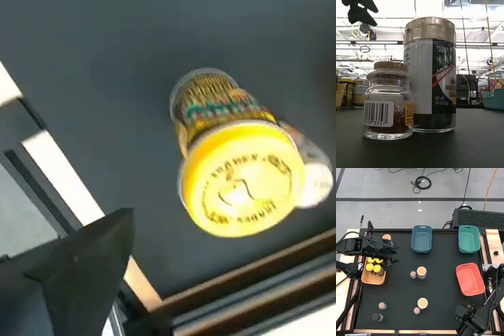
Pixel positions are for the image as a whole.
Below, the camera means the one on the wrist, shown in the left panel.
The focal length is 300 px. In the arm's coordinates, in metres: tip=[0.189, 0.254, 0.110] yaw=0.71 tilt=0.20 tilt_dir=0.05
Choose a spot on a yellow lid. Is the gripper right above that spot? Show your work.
Yellow lid: pixel (239, 182)
Going straight down, the gripper lands at: (232, 202)
Gap right in the picture ≈ 0.002 m
Gap up in the picture ≈ 0.010 m
Picture right, in the arm's axes = (cos(yaw), sin(yaw)) = (cos(0.71), sin(0.71)) = (0.758, 0.652)
Picture up, in the arm's axes = (-sin(yaw), cos(yaw)) = (-0.652, 0.758)
Move = gap right × picture right + gap up × picture up = 0.002 × (0.758, 0.652) + 0.010 × (-0.652, 0.758) = (-0.005, 0.009) m
Goal = tip + move = (0.189, 0.254) + (-0.005, 0.009) = (0.184, 0.263) m
Length of the move = √((-0.005)² + 0.009²) = 0.010 m
Lined up (within 0.02 m)? 0.010 < 0.02, so yes
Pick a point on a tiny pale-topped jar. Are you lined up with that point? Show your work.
Tiny pale-topped jar: pixel (314, 182)
Going straight down, the gripper lands at: (232, 202)
Gap right in the picture ≈ 0.061 m
Gap up in the picture ≈ -0.022 m, after correcting for the viewing angle (in raw pixels, the point is above the landing spot)
Picture right, in the arm's axes = (cos(yaw), sin(yaw)) = (cos(0.71), sin(0.71)) = (0.758, 0.652)
Picture up, in the arm's axes = (-sin(yaw), cos(yaw)) = (-0.652, 0.758)
Move = gap right × picture right + gap up × picture up = 0.061 × (0.758, 0.652) + (-0.022) × (-0.652, 0.758) = (0.061, 0.023) m
Goal = tip + move = (0.189, 0.254) + (0.061, 0.023) = (0.250, 0.277) m
Length of the move = √(0.061² + 0.023²) = 0.065 m
Lined up (within 0.02 m)? 0.065 ≥ 0.02, so no
